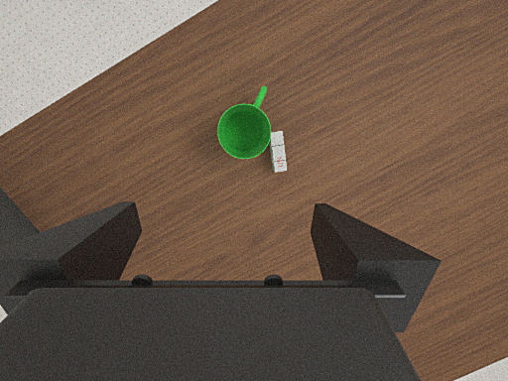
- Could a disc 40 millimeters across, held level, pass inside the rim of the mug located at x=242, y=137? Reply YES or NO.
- YES
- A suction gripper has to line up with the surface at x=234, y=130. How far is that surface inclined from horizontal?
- 0°
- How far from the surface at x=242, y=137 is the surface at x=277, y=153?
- 75 millimeters
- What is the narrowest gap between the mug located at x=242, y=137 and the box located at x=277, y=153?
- 8 millimeters
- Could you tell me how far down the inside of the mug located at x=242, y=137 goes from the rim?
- 99 millimeters
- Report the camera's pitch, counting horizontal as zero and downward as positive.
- 75°
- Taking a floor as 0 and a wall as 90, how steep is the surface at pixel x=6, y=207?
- 90°
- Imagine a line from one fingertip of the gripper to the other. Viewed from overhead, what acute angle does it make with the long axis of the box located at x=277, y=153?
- 80°
